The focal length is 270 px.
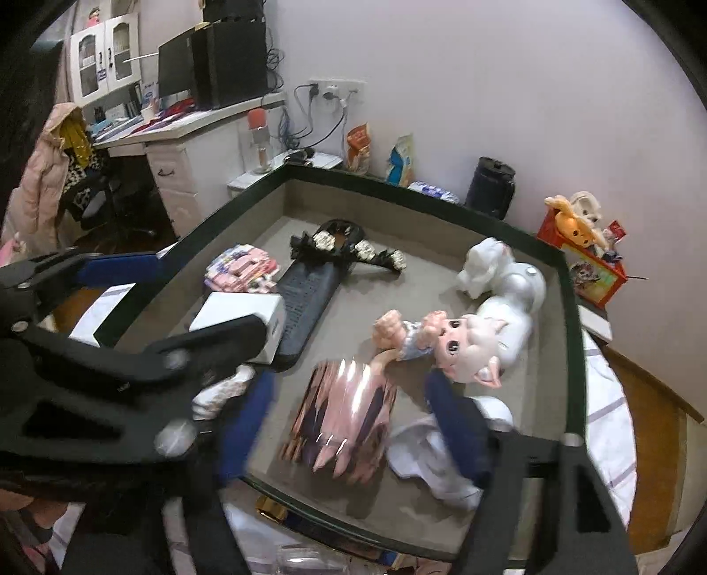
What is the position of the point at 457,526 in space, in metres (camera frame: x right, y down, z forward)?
(0.061, 0.125, 0.105)

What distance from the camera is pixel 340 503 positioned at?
0.117 meters

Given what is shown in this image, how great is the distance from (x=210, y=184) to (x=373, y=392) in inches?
38.95

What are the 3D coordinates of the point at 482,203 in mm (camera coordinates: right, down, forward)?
(434, -323, 761)

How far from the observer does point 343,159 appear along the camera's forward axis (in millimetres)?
1025

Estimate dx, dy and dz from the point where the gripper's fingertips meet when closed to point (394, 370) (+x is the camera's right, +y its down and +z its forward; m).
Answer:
(0.028, 0.006, 0.038)

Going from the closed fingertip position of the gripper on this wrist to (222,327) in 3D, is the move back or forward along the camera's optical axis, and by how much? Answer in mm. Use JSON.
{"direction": "back", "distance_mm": 46}

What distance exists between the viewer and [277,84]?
34.16 inches

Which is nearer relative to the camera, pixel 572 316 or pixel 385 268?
pixel 572 316

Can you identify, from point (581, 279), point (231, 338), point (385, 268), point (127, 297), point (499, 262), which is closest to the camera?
point (231, 338)

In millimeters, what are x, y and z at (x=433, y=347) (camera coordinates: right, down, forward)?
(46, 24, 142)

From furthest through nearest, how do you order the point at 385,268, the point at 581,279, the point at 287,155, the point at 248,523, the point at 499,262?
the point at 287,155, the point at 581,279, the point at 385,268, the point at 499,262, the point at 248,523

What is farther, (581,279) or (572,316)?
(581,279)

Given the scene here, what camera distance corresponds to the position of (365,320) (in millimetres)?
194

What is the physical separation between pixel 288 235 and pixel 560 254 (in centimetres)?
25.2

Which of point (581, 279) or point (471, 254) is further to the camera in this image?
point (581, 279)

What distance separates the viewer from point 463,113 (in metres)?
0.686

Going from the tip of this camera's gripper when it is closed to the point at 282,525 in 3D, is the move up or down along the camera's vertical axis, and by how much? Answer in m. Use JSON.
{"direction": "down", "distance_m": 0.074}

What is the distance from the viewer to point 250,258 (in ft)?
0.631

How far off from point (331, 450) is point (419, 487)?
0.065 meters

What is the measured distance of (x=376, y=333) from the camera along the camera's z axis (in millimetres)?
165

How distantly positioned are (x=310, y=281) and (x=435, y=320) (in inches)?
3.75

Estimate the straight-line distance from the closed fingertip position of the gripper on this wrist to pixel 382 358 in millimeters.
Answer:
37

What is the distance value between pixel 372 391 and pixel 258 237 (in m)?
0.189

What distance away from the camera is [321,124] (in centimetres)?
94.3

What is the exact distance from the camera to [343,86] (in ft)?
2.594

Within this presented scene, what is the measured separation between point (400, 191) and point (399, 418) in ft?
0.588
